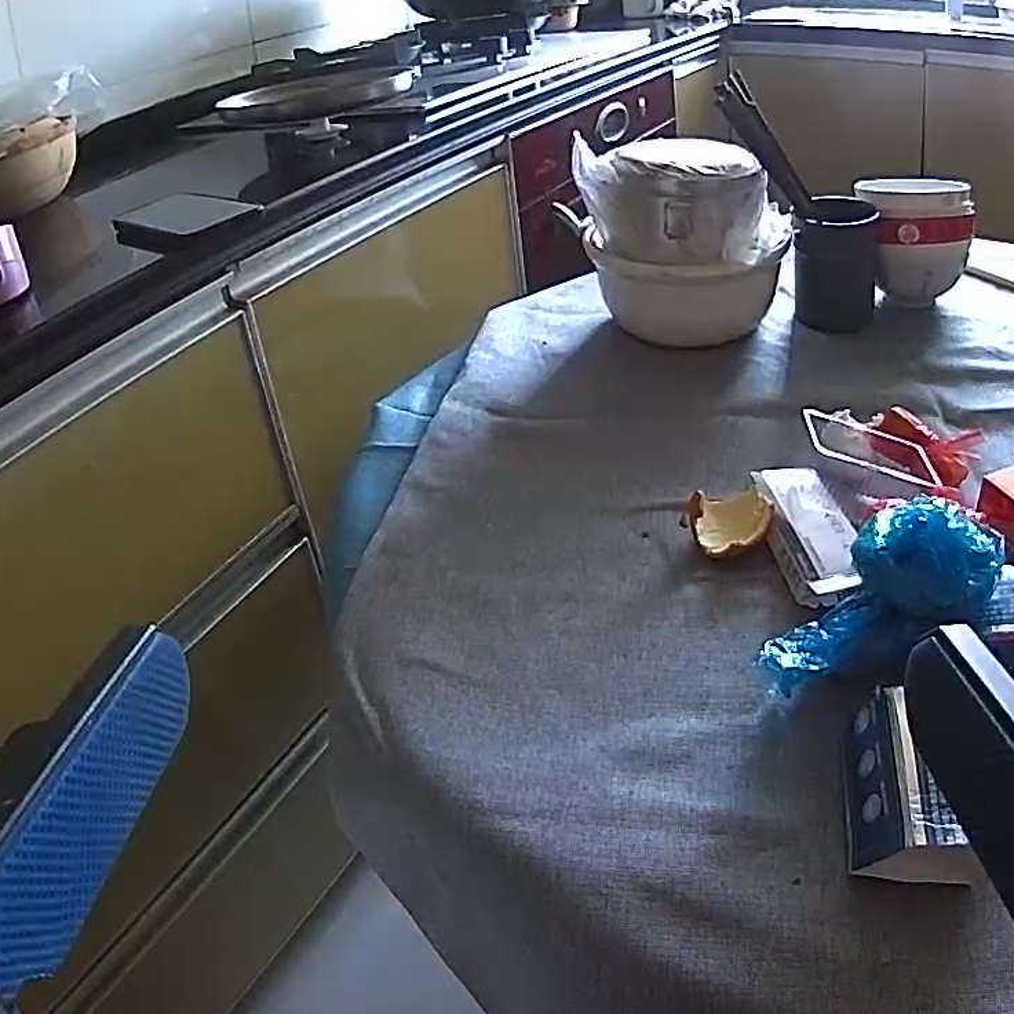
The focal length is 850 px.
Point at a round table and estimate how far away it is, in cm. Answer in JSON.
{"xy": [655, 768], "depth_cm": 35.3}
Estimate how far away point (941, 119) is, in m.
1.536
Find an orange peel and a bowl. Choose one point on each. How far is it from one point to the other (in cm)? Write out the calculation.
Orange peel: pixel (730, 522), depth ≈ 48.1 cm
Bowl: pixel (689, 258), depth ≈ 66.4 cm
Gap across the image ≈ 18.3 cm
Depth gap = 66.4 - 48.1 = 18.3 cm
Total distance = sqrt(gap across the image^2 + depth gap^2) = sqrt(18.3^2 + 18.3^2) = 25.9 cm
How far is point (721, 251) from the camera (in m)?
0.660
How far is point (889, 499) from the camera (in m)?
0.506
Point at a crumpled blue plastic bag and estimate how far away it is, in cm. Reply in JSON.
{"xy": [903, 582], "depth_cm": 35.7}
